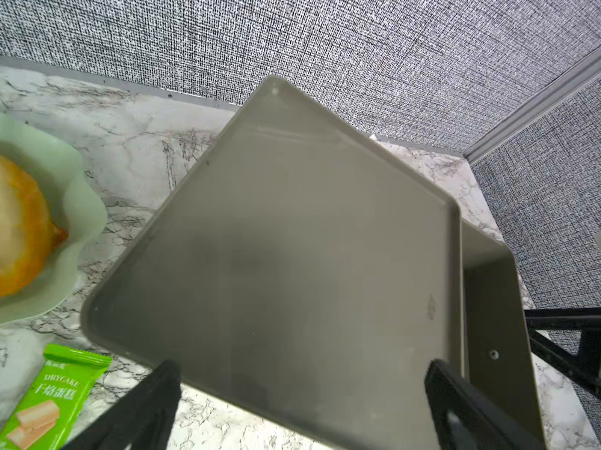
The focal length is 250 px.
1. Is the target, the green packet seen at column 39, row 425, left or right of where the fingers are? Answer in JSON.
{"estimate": "left"}
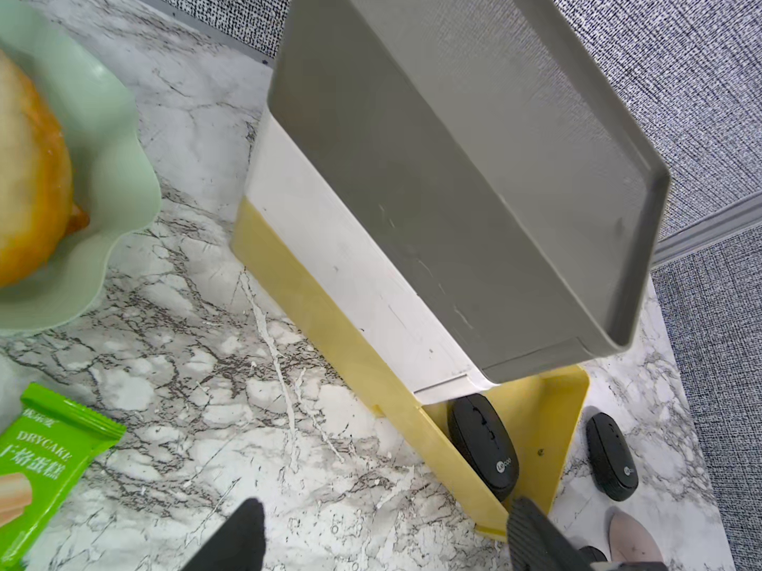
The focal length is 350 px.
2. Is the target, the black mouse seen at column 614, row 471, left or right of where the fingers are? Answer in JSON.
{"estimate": "right"}
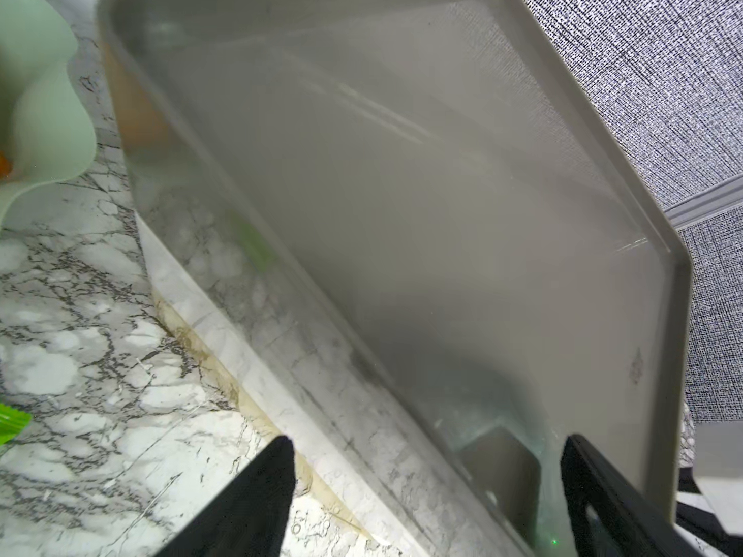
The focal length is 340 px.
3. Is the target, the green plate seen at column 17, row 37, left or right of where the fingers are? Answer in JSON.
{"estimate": "left"}
